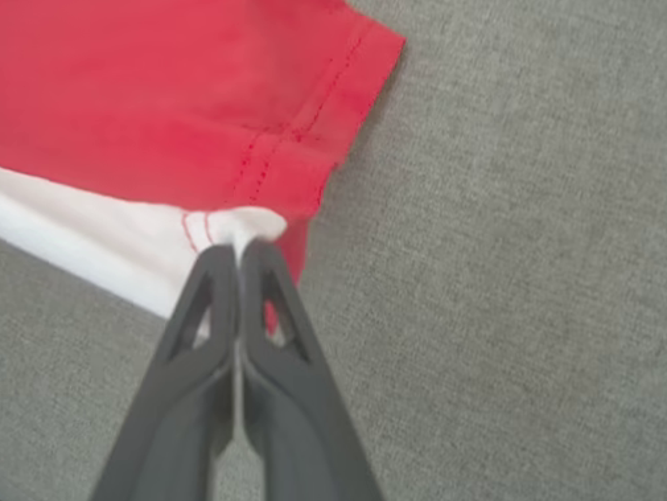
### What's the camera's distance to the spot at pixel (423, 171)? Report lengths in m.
0.210 m

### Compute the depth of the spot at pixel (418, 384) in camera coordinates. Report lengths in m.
0.201 m

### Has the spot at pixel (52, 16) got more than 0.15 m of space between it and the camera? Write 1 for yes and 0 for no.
1

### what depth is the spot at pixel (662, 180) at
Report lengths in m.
0.200 m

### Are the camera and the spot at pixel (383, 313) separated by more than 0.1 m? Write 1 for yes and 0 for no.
1

